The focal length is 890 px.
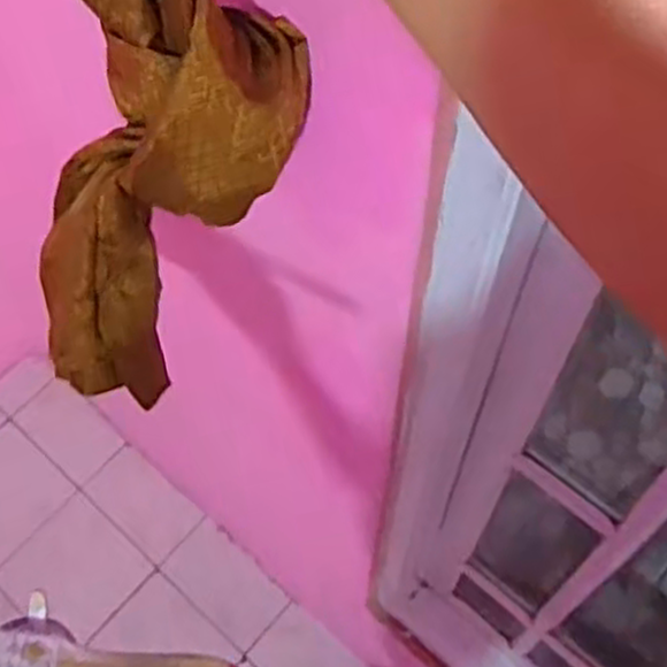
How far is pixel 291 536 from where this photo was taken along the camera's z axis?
2330 millimetres

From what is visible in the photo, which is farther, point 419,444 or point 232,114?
point 419,444

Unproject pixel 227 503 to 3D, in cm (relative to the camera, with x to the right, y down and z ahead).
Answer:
(-28.7, 44.4, 239.5)

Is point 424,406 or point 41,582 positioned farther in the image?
point 41,582

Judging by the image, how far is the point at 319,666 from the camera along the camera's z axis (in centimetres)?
222.1

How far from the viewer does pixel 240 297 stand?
1018 mm

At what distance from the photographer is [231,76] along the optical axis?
53.7 centimetres

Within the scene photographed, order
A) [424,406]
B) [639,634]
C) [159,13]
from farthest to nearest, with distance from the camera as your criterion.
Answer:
[639,634], [424,406], [159,13]

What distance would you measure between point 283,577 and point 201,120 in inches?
75.28

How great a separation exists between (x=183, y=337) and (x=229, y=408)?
223mm

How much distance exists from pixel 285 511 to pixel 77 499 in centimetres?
56.7

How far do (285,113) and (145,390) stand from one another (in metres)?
0.314

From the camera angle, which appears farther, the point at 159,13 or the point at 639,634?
the point at 639,634

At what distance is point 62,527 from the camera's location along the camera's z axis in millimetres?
2376

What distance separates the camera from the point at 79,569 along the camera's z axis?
7.674 feet

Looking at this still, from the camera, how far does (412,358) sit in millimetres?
870

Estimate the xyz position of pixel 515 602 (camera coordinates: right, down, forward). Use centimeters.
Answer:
(28.8, 42.8, 152.1)

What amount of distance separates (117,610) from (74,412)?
530 millimetres

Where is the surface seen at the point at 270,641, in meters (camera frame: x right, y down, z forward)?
(-0.161, 0.746, 2.258)

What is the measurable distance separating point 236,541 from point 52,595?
0.496 meters

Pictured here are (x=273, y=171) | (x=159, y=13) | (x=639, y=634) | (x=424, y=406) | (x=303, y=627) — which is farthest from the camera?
(x=303, y=627)

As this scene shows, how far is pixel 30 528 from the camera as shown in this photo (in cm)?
236.0

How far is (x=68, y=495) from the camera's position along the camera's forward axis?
240.3cm
